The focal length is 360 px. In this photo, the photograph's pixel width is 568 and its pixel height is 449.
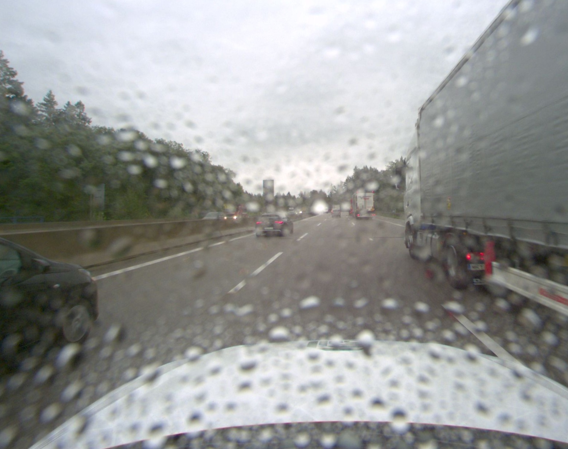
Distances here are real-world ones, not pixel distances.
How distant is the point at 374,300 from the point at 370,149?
1782 inches

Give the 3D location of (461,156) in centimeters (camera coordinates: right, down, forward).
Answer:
(303, -113, 561)

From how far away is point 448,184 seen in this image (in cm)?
627

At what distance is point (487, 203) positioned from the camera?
501cm

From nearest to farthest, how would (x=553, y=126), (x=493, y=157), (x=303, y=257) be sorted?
(x=553, y=126)
(x=493, y=157)
(x=303, y=257)

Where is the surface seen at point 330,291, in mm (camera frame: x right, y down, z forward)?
(921, 1225, 6622)

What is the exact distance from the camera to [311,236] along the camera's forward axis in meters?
20.0

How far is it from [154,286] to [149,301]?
1.26 metres

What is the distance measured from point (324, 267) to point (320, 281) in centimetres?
175

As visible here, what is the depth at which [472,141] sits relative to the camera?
510cm

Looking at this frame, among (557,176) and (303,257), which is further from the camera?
(303,257)

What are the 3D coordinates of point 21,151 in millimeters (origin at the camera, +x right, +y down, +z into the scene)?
(-43678, -12408, 66730)

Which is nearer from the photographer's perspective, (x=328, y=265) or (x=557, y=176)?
(x=557, y=176)

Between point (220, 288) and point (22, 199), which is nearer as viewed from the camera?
point (220, 288)

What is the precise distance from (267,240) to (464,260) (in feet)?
44.1

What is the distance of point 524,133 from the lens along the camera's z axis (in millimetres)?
3652

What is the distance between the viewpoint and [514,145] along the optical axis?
3.82 m

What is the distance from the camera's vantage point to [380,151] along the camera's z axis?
4780 cm

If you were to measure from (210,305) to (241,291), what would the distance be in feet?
3.45

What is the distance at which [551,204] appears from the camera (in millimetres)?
3167

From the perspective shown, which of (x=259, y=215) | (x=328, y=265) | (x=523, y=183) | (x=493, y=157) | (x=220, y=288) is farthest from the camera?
(x=259, y=215)

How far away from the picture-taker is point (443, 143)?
22.1 feet

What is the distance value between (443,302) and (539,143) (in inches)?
113
